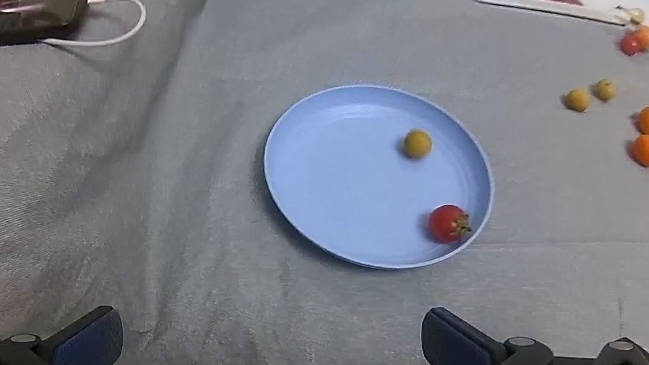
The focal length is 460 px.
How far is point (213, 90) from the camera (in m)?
0.458
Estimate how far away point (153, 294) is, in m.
0.331
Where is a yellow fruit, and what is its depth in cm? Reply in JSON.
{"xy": [417, 145], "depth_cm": 39.0}
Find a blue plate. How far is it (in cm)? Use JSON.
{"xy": [338, 173], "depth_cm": 39.0}
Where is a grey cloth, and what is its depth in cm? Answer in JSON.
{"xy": [35, 186], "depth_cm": 24.3}
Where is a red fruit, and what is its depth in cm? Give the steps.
Pixel: (448, 223)
Edges: (444, 205), (452, 242)
Apparent span = √((452 − 444)² + (242 − 205)²) = 38 px
Actual span ≈ 2.9 cm
Depth = focal length × actual span / apparent span = 460 × 2.9 / 38 = 35.1 cm
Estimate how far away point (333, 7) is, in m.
0.553
